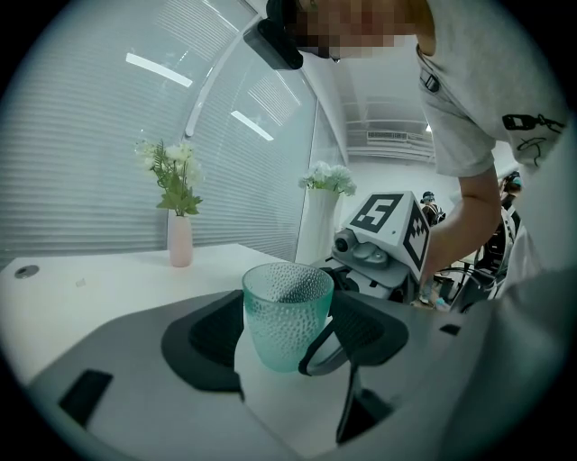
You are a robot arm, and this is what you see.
1. Work out how far the white vase at (x=316, y=236) is from the surface at (x=191, y=194). Use mm. Tell me briefly.
roughly 336 mm
2. Checking: how far is the white vase at (x=316, y=236) from my camera right now? Use mm. Tell me briefly.
Estimated at 300 mm.
3. Between the surface at (x=297, y=212) and the small pink vase at (x=179, y=241), what's closest to the camera? Answer in a sentence.
I'd say the small pink vase at (x=179, y=241).
4. how far away is the surface at (x=191, y=155) from the small pink vase at (x=179, y=241)
Use mm. Tell me briefly.
Somewhere around 225 mm.
5. Estimate the extra distance from the camera to the surface at (x=191, y=155) compared with the surface at (x=191, y=281). Use mm. Tell me briefly.
by 42 mm
6. The surface at (x=191, y=194) and the surface at (x=380, y=214): which one is nearer to the camera? Tell me briefly.
the surface at (x=380, y=214)
7. Let me know the depth of the surface at (x=272, y=156). Use mm. Answer in a sentence.
That's 836 mm.
8. Please tell me the depth of the surface at (x=327, y=229) as seen from the camera. Use mm. Tell me briefly.
305 mm from the camera.
